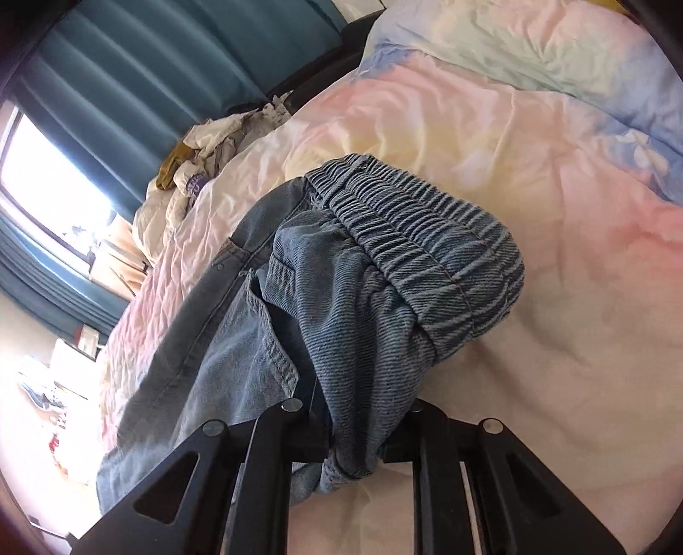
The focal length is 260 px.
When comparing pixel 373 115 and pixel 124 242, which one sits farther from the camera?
pixel 124 242

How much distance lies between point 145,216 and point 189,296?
1141 mm

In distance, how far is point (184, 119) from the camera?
3.272 ft

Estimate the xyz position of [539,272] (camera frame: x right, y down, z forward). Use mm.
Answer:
(123, -9, 135)

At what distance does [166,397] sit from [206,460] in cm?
28.0

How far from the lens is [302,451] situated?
2.63 inches

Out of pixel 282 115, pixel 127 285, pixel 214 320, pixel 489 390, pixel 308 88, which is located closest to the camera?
pixel 489 390

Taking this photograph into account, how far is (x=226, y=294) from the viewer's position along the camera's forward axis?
0.764 ft

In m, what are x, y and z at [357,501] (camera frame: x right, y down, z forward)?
(0.007, 0.141, 0.129)

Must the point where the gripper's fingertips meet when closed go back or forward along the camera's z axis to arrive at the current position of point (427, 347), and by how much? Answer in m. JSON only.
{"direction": "back", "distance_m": 0.055}

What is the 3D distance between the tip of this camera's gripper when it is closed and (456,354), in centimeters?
6.8

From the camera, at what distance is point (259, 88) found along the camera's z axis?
1.08 meters

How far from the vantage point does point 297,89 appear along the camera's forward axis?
0.69 metres

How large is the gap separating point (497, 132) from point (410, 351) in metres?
0.24

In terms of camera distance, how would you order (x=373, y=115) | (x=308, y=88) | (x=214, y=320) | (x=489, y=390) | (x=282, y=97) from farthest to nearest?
(x=282, y=97), (x=308, y=88), (x=373, y=115), (x=214, y=320), (x=489, y=390)

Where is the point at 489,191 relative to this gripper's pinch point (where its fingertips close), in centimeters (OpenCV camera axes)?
(11.0, -11.2, 4.5)

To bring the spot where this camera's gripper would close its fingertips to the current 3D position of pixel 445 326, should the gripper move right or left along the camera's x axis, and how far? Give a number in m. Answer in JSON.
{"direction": "right", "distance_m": 0.028}

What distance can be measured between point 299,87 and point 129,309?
34.61 inches

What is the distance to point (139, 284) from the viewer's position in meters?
1.38

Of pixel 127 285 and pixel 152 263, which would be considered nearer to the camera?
pixel 152 263

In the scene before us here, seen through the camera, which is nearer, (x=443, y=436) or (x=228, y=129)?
(x=443, y=436)

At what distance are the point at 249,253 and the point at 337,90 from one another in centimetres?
46.1

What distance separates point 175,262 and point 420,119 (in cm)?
50.7

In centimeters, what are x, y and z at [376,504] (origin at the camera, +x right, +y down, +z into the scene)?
(1.8, 13.8, 12.2)

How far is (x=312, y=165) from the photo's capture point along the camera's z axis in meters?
0.33

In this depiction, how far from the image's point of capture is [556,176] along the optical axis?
0.473 feet

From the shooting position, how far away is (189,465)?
0.05 m
